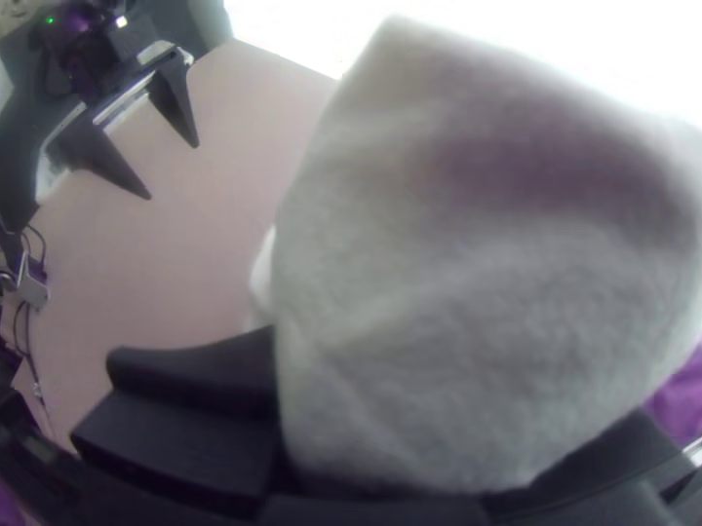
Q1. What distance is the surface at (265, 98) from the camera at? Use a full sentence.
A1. Seen from the camera, the surface at (265, 98) lies at a depth of 0.507 metres.

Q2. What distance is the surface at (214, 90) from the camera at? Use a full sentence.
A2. Seen from the camera, the surface at (214, 90) lies at a depth of 0.556 metres.

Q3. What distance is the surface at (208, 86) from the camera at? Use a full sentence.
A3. Seen from the camera, the surface at (208, 86) lies at a depth of 0.569 metres.

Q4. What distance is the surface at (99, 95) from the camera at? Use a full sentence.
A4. Seen from the camera, the surface at (99, 95) lies at a depth of 0.192 metres.

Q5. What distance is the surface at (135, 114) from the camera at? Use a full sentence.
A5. Seen from the camera, the surface at (135, 114) lies at a depth of 0.592 metres.

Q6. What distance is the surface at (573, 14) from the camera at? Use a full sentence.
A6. Seen from the camera, the surface at (573, 14) lies at a depth of 0.241 metres.

